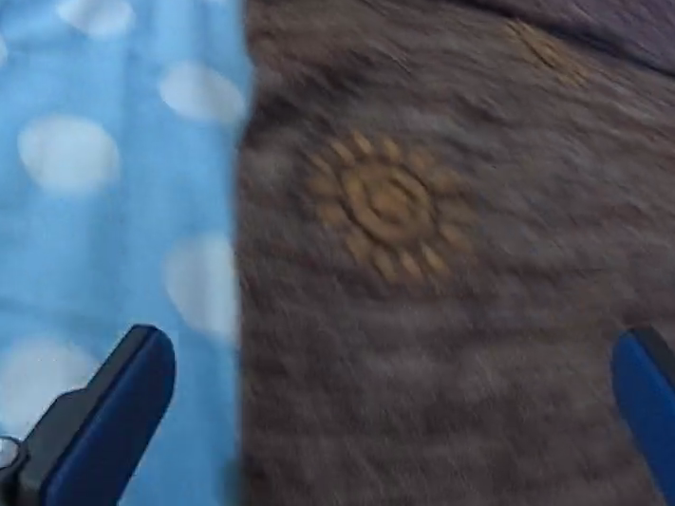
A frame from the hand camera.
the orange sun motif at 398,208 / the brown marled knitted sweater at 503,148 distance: 2.4 inches.
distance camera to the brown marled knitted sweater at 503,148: 8.7 inches.
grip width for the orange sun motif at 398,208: 2.1 inches.
